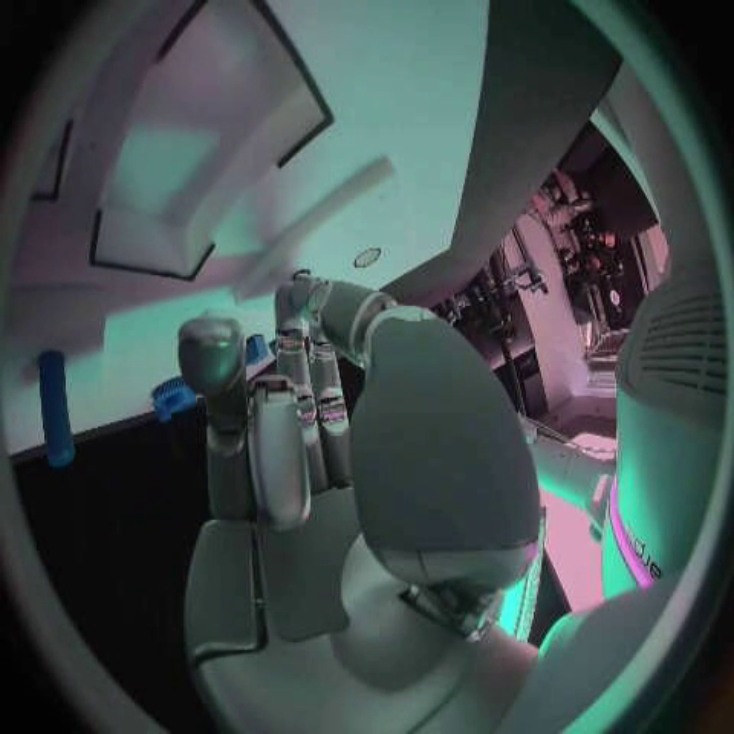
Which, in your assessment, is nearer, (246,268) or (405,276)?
(246,268)

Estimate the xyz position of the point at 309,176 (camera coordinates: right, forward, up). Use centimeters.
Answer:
(-2.1, 6.9, 6.2)

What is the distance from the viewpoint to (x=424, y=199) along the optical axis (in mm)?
117

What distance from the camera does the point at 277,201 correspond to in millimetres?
71

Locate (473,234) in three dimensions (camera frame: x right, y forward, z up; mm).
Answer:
(139, 212, 131)

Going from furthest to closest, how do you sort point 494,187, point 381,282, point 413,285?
point 413,285
point 381,282
point 494,187

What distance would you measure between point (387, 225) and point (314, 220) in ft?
0.186

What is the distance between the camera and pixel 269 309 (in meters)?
0.150

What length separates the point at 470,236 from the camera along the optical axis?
0.702 feet

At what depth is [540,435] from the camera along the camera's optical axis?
1.186ft

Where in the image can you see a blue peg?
(55, 404)

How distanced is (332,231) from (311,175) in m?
0.036

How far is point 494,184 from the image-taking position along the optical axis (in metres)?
0.124

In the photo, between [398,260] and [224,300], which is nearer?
[224,300]

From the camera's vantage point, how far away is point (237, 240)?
7.8 centimetres

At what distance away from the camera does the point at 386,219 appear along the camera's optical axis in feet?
0.390

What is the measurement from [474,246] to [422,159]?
22.5 centimetres

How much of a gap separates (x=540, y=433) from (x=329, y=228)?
0.545m
